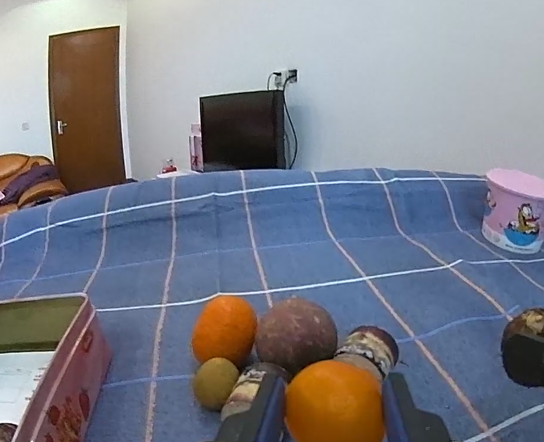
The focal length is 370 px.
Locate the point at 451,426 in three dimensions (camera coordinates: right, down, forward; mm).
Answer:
(92, 106, 149)

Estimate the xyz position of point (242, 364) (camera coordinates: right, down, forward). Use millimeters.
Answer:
(-19, 80, 195)

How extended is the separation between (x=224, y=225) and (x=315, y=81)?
135.8cm

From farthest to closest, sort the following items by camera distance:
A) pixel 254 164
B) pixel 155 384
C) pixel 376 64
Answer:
1. pixel 254 164
2. pixel 376 64
3. pixel 155 384

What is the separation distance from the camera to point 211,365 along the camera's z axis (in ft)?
0.589

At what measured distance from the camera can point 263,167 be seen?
1.779 metres

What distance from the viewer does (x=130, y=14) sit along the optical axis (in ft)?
11.603

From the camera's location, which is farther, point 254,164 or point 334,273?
point 254,164

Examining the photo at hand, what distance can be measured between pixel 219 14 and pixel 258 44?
54.5 cm

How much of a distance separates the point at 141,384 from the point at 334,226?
287mm

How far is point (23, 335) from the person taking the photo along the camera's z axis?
8.91 inches

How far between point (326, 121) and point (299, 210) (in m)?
1.252

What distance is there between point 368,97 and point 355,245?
116.1 cm

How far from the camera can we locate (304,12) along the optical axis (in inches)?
60.50

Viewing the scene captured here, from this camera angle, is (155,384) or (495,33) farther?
(495,33)

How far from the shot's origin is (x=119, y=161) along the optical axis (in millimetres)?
4180

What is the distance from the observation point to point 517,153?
0.931 meters

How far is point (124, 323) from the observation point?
10.37 inches

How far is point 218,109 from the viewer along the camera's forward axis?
198.0 centimetres

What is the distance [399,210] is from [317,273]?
0.573ft

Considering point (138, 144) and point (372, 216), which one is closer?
point (372, 216)

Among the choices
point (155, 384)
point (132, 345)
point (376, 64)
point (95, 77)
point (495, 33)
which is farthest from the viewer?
point (95, 77)

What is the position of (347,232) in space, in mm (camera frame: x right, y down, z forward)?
(86, 13, 411)
